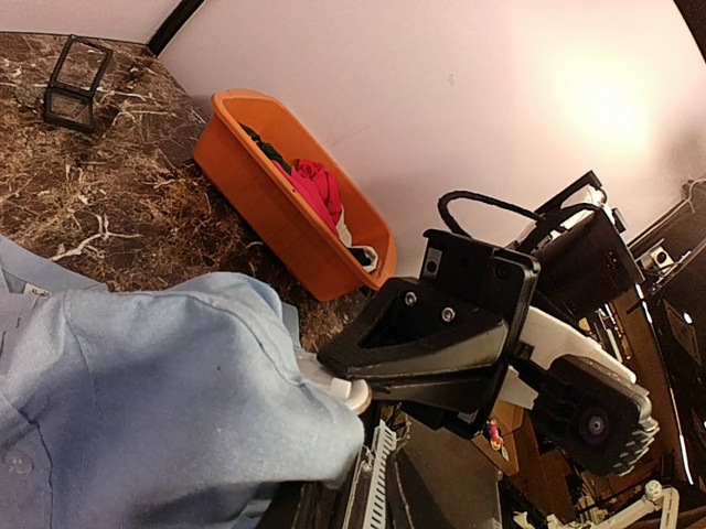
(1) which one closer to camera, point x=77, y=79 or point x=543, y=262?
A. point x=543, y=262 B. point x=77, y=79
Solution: A
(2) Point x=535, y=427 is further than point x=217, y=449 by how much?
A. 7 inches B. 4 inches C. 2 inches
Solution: C
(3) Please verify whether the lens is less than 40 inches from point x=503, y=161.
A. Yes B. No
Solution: A
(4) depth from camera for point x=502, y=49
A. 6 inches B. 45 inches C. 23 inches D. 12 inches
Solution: C
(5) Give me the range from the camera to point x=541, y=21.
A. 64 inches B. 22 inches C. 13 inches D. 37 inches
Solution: B
